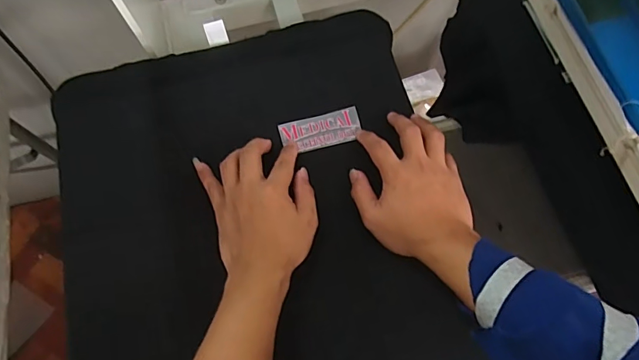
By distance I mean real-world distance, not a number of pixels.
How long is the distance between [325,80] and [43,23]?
60.1 centimetres

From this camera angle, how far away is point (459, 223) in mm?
425

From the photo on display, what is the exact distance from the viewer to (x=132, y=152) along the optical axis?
495 mm

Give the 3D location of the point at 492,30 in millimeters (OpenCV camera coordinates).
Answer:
(232, -200, 583)

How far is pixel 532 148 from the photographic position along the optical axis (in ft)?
1.874

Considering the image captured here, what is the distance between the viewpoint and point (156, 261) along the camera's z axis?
0.456 meters

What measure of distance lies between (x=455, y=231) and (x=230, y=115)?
289mm

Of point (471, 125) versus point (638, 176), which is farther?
point (471, 125)

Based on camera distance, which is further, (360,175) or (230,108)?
(230,108)

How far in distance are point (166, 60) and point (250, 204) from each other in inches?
10.10

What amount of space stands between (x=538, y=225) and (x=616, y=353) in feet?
1.020

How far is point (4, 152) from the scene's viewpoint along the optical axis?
705 millimetres

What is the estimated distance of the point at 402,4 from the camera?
1.048 m

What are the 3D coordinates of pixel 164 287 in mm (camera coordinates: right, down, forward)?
(-155, 107, 450)

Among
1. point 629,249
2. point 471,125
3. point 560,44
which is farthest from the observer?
point 471,125

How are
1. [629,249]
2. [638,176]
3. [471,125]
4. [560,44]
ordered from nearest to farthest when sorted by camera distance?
[638,176], [560,44], [629,249], [471,125]

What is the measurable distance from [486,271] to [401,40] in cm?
84.8

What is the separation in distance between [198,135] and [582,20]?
0.418m

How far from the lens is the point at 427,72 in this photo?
112.5cm

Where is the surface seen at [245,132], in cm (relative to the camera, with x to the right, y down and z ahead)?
(-8.7, -5.6, 51.9)

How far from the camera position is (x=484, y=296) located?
362 millimetres

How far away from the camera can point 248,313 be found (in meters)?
0.382

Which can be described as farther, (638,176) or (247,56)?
(247,56)
